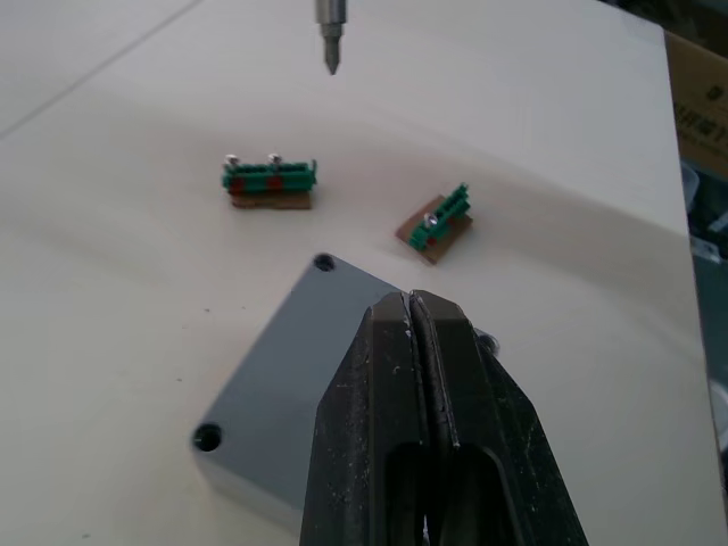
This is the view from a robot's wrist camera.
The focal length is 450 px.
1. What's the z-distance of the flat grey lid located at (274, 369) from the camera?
Depth: 0.129 m.
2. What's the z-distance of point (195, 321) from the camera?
Depth: 0.187 m.
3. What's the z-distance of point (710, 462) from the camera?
Depth: 0.204 m.
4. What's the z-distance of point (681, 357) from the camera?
Depth: 0.237 m.
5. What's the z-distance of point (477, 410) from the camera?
Depth: 0.061 m.
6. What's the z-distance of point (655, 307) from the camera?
Depth: 0.253 m.
